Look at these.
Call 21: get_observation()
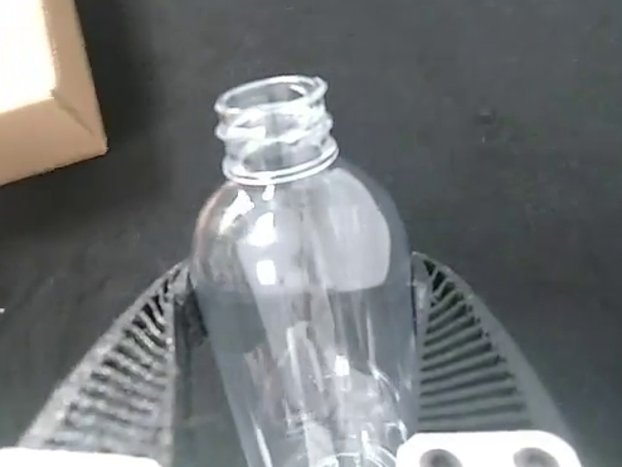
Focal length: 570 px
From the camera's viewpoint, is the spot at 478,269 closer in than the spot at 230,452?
no
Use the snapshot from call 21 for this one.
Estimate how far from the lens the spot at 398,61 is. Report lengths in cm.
That's 25 cm.
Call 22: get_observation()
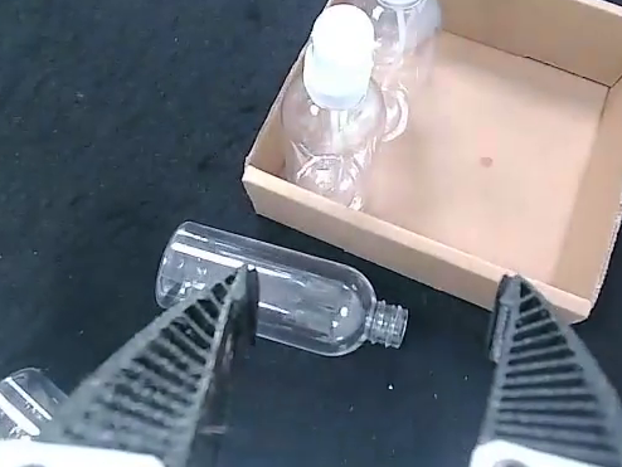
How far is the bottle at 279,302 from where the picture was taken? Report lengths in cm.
Around 26 cm.
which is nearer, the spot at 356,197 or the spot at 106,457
I'd say the spot at 106,457.
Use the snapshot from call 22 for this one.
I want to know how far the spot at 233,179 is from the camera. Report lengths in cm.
Estimated at 30 cm.
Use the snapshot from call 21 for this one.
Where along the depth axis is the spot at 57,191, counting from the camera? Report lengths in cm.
Looks like 24 cm.
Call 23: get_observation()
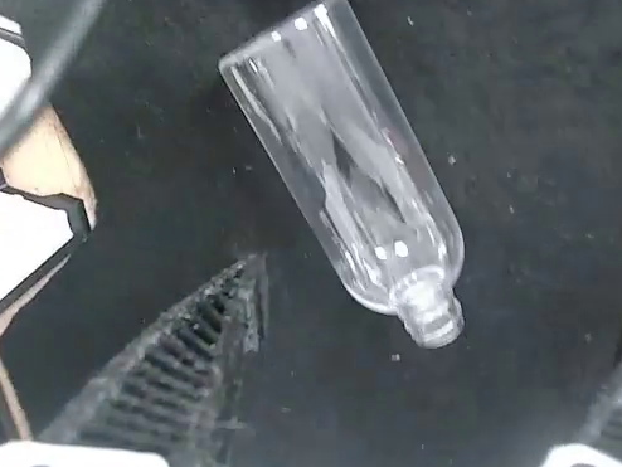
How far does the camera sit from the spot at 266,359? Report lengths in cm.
It's roughly 22 cm from the lens.
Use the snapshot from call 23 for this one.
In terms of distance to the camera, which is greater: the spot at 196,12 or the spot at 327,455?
the spot at 327,455
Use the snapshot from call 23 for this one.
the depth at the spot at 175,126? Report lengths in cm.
That's 19 cm.
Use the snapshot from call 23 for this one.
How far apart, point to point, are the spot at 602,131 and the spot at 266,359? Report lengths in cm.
roughly 14 cm
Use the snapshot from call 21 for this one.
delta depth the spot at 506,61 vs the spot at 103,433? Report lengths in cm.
Approximately 16 cm.
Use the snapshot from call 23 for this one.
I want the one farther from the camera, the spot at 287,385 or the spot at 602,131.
The farther one is the spot at 287,385.
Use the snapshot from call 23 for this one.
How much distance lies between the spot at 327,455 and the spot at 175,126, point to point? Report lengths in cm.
Best guess: 14 cm.
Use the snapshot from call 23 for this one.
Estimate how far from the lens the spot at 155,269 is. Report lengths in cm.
Roughly 20 cm.
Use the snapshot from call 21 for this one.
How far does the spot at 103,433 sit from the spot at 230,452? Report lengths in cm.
That's roughly 11 cm.
